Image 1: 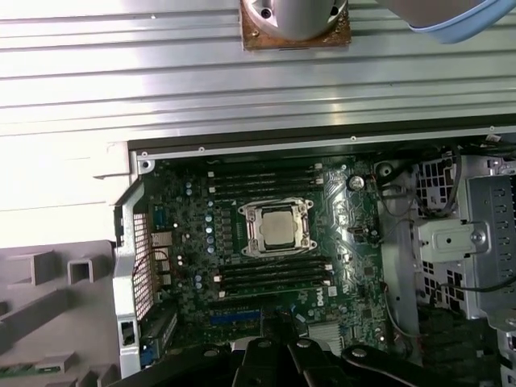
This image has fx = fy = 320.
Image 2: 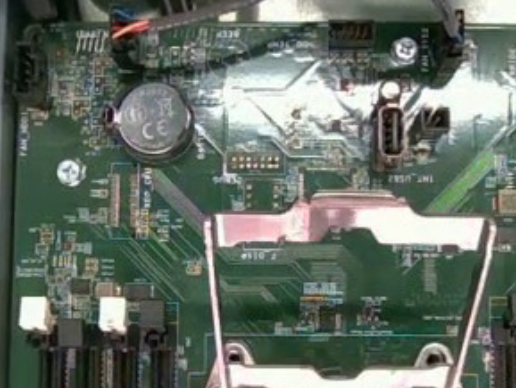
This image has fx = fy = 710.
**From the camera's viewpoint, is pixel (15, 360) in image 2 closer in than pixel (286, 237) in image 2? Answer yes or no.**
No.

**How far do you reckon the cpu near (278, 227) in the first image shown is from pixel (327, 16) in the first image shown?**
289mm.

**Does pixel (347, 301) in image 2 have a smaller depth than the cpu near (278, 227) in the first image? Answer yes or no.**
Yes.

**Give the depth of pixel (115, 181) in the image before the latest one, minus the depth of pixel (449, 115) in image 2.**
81mm.

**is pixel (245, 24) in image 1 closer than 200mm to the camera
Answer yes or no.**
No.

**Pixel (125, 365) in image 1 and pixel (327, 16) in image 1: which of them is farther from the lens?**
Pixel (327, 16) in image 1.

